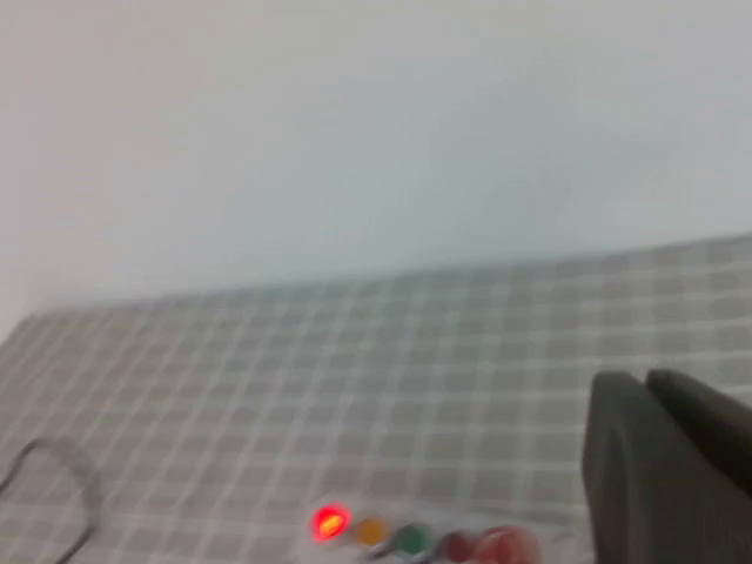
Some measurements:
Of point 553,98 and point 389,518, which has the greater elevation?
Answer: point 553,98
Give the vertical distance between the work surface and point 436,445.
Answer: approx. 0.000 meters
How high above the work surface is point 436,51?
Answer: approx. 0.264 meters
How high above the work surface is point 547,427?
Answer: approx. 0.000 meters
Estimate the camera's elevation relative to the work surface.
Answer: approx. 0.488 meters
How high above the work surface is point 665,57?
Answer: approx. 0.206 meters
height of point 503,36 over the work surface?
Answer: approx. 0.261 meters
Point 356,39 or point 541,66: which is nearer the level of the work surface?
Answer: point 541,66
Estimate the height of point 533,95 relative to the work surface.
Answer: approx. 0.198 meters
